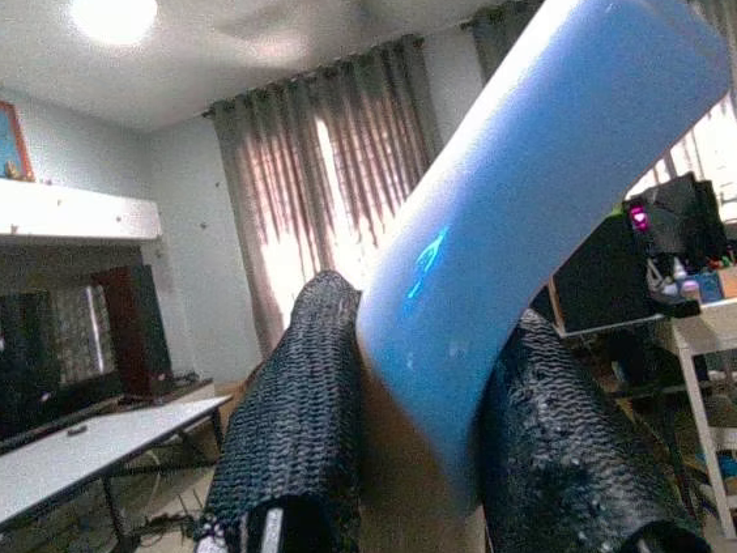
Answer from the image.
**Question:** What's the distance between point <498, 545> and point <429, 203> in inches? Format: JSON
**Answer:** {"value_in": 1.7}

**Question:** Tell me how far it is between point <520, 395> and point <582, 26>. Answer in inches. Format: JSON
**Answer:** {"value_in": 1.8}

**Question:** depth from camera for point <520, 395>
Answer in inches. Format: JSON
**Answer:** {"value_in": 2.6}

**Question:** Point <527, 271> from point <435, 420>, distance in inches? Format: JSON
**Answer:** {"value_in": 0.9}

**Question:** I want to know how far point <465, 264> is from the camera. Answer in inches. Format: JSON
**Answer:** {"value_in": 2.7}

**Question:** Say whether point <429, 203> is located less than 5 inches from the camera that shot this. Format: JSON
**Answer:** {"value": true}

